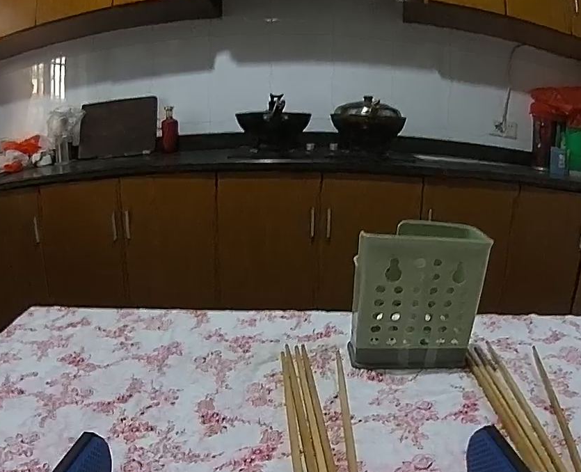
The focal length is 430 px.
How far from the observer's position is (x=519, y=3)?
1.572 m

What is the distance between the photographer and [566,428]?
1.011 ft

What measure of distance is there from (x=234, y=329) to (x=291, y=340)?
7.6 centimetres

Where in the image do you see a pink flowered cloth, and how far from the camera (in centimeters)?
(166, 402), 36.4 centimeters

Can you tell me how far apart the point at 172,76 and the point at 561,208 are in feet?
6.294

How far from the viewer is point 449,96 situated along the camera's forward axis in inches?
80.45

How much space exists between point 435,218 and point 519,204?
1.247 ft

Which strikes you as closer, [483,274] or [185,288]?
[483,274]

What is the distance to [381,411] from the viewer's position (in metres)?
0.360

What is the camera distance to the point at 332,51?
200.8 cm

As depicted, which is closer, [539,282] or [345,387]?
[345,387]

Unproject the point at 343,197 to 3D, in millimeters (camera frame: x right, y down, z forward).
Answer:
(195, -146, 1591)

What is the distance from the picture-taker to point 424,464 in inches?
11.23

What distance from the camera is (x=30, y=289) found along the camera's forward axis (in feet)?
5.475

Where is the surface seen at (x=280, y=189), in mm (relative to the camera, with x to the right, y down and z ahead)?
(-38, -175, 1584)

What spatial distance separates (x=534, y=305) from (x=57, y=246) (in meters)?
2.086

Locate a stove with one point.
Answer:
(321,150)

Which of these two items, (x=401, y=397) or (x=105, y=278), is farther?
(x=105, y=278)

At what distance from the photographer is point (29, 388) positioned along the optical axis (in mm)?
366

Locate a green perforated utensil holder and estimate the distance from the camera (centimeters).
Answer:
(418, 294), 41.1 centimeters
